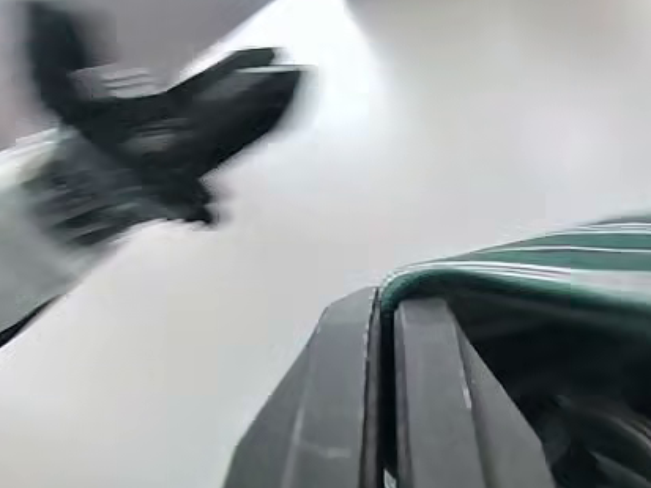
Input: What's the depth of pixel <51, 77> in this frame?
A) 0.21 m
B) 0.35 m
C) 0.13 m
Output: A) 0.21 m
Input: please estimate depth for pixel <309, 391>
A) 0.06 m
B) 0.03 m
Output: A) 0.06 m
Input: Does pixel <191, 169> lie farther from the camera than pixel <492, 427>?
A) Yes
B) No
Output: A) Yes
Input: Find the distance between pixel <472, 428> and the camera.
A) 0.09 m
B) 0.06 m
C) 0.04 m
D) 0.02 m
Output: B) 0.06 m
Input: How far does the camera sit from pixel <101, 169>?
A) 0.23 m
B) 0.14 m
Output: A) 0.23 m
Input: How far is it from pixel <492, 427> over to pixel <520, 287>?
A) 0.02 m
B) 0.04 m
Output: B) 0.04 m
Input: If I drew a straight line from pixel <191, 169> to pixel <309, 391>, how long would it be?
A) 0.27 m
B) 0.40 m
C) 0.13 m
D) 0.19 m
Output: D) 0.19 m
Input: Camera-to-pixel <520, 287> range?
A) 0.18 m
B) 0.38 m
C) 0.09 m
Output: C) 0.09 m
